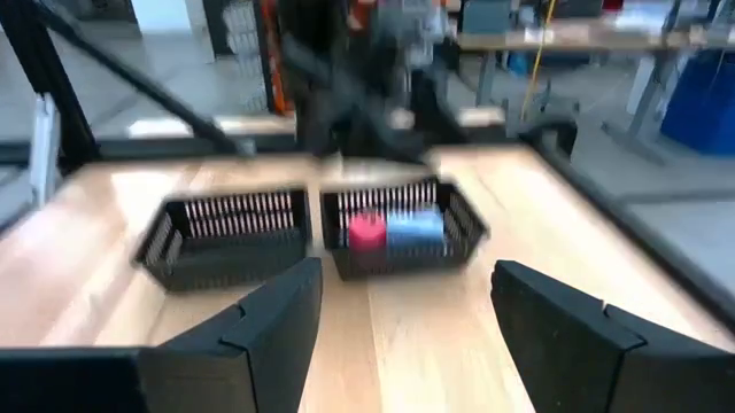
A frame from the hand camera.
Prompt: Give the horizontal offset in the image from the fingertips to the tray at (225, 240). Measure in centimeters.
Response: left: 17.1cm

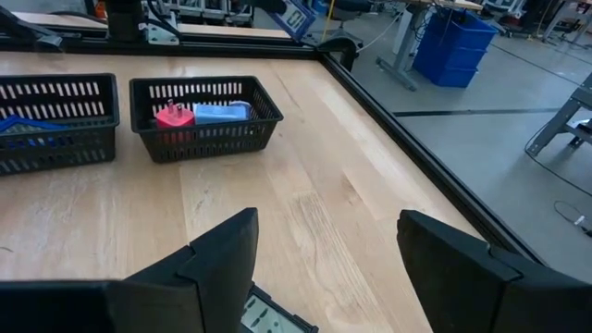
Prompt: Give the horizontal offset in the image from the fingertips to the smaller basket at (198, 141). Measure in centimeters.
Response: left: 11.6cm

